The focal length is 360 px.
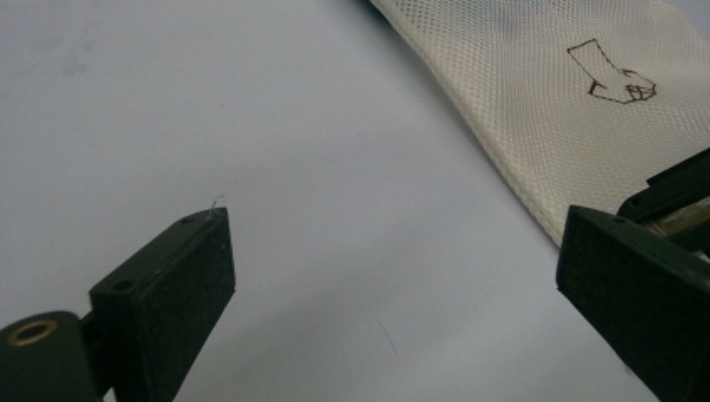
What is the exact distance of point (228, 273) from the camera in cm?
9.0

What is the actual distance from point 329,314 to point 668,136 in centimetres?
23.9

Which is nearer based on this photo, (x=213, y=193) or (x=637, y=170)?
(x=213, y=193)

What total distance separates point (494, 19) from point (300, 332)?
9.34 inches

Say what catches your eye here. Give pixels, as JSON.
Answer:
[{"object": "mesh bag", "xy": [536, 108]}]

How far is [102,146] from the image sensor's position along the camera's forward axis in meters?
0.171

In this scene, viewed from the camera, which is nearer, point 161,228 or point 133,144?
point 161,228

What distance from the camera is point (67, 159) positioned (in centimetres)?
16.4

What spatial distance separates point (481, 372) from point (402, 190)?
0.283 ft

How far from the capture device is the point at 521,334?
0.146 m

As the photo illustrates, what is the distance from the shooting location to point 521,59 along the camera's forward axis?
24.5cm

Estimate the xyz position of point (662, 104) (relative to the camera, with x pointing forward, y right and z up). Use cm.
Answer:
(24.5, 20.8, 6.6)

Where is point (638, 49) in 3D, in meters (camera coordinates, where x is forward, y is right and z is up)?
(0.286, 0.225, 0.121)

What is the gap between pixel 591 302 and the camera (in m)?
0.084

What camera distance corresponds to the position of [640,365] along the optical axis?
0.073 metres

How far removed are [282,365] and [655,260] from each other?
11.1 centimetres

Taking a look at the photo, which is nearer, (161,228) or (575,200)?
(161,228)

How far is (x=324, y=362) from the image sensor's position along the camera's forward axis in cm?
13.0
